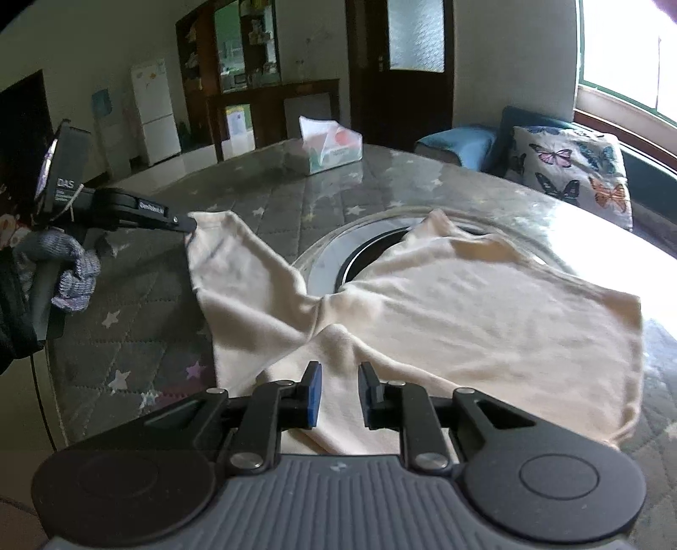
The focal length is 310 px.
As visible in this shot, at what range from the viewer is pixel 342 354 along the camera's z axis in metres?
0.212

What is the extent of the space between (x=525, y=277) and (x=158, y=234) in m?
0.481

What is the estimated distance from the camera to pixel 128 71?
2.741 m

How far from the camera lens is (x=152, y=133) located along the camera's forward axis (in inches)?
125.55

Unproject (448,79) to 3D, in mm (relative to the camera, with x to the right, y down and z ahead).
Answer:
(716, -1387, 1609)

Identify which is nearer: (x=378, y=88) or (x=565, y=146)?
(x=565, y=146)

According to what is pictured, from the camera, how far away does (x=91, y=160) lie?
309.9cm

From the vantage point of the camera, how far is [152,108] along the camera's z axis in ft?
9.925

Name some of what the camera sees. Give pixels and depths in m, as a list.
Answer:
- tissue box (330, 148): 0.514 m
- butterfly cushion (571, 169): 1.062 m
- cream long-sleeved shirt (487, 313): 0.255 m

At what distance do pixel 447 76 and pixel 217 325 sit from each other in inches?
84.14

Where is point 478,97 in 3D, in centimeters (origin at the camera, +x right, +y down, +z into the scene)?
(87.7, -121.8, 154.3)

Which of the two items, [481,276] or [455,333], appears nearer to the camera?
[455,333]

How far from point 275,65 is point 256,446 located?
10.564 feet

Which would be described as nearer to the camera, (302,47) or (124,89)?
(302,47)

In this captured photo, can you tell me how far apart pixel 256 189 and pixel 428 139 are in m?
1.015

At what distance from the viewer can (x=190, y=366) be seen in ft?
0.747

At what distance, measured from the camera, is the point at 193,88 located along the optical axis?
3405 millimetres

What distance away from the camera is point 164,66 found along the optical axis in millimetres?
2831
